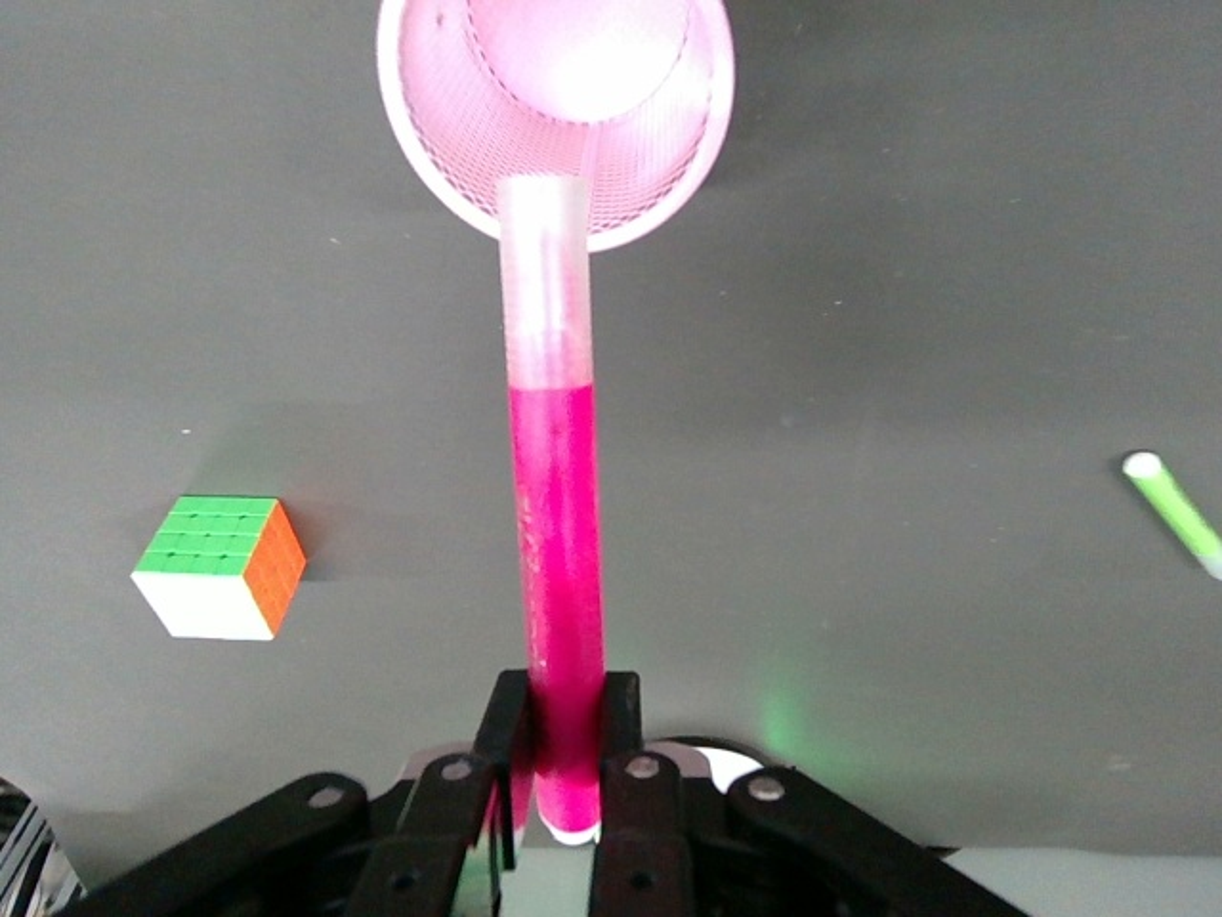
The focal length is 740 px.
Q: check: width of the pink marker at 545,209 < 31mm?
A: yes
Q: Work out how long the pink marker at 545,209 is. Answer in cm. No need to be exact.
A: roughly 13cm
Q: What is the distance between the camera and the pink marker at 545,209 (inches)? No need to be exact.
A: roughly 5in
